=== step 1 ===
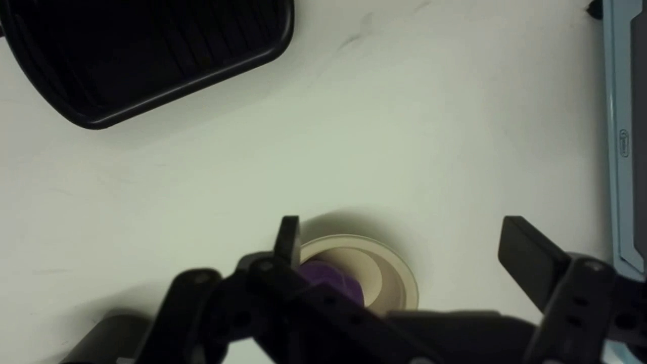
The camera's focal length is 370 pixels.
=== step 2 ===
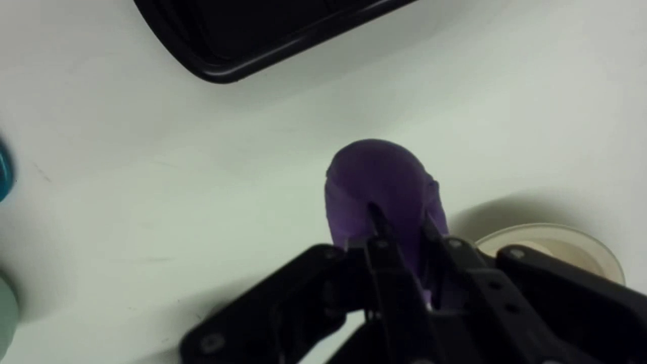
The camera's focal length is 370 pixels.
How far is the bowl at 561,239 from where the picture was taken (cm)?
30.8 cm

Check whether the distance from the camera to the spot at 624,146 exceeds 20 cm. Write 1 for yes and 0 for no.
1

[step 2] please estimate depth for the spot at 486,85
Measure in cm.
30.0 cm

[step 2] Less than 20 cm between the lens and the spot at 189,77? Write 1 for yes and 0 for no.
0

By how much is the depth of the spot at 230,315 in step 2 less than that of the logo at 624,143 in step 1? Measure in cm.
23.1 cm

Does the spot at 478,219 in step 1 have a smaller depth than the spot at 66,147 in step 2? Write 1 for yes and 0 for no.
0

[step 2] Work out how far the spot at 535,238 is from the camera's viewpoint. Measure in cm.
30.8 cm

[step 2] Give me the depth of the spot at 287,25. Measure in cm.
29.3 cm

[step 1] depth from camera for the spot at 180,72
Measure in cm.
35.9 cm

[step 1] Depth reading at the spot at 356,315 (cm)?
8.7 cm

